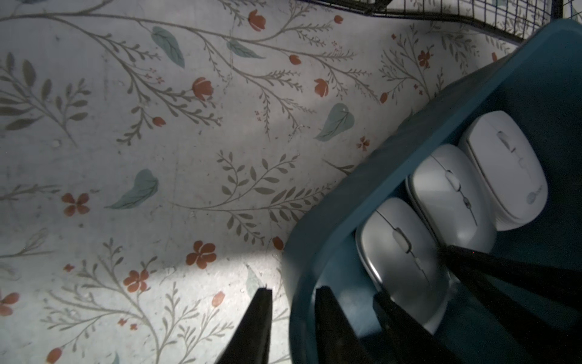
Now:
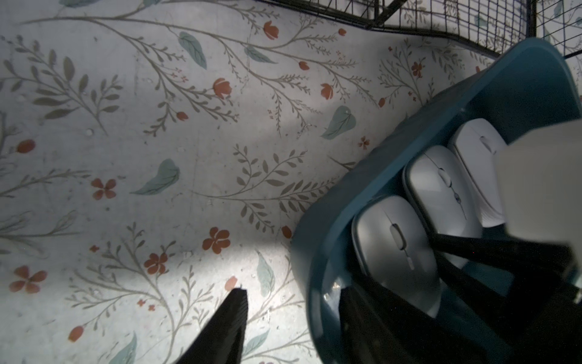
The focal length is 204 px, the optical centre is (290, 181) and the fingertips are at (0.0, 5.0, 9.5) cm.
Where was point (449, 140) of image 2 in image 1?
[461, 137]
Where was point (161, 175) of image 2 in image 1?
[138, 187]
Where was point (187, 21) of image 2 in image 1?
[161, 14]
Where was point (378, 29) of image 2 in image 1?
[380, 14]
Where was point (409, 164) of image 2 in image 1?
[413, 168]
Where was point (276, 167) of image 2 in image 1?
[266, 173]
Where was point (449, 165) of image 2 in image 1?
[459, 166]
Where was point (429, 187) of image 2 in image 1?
[435, 192]
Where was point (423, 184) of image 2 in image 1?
[428, 189]
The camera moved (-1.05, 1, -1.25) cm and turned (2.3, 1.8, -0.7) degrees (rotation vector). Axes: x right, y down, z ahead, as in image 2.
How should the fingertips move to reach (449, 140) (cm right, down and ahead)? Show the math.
In image 1: (461, 137)
Lens distortion: small
Corrected for the turn = (461, 137) rotated by (-2.3, -1.8, 0.7) degrees = (450, 148)
Shift in y = 148 - 140 = 8 px, too small to triangulate
Depth ≈ 18.4 cm
Right of the camera ≈ 14.4 cm
Down from the camera ≈ -3.5 cm
Offset = (right, down, depth) - fingertips = (14.4, -3.5, 18.4) - (0.0, 5.0, 9.5) = (14.4, -8.5, 8.9) cm
Would closing now pinch that exact spot? no
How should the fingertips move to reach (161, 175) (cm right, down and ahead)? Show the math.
In image 1: (138, 187)
Lens distortion: small
Corrected for the turn = (138, 187) rotated by (-2.3, -1.8, 0.7) degrees = (127, 194)
Shift in x = 127 - 161 = -34 px
Pixels from centre = 127 - 290 = -163 px
Depth = (focal length * move right - pixels from centre * move ahead) / shift = (204 * (-1.05) - (-163) * (-1.25)) / (-34) = (-214.2 - 203.75) / (-34) = -417.95 / (-34) = 12.3 cm
Right of the camera = (x - centre x) * depth / focal length = (161 - 290) * 12.3 / 204 = -7.8 cm
Down from the camera = (y - centre y) * depth / focal length = (175 - 181) * 12.3 / 204 = -0.4 cm
Offset = (right, down, depth) - fingertips = (-7.8, -0.4, 12.3) - (0.0, 5.0, 9.5) = (-7.8, -5.4, 2.8) cm
Would closing now pinch that exact spot? no
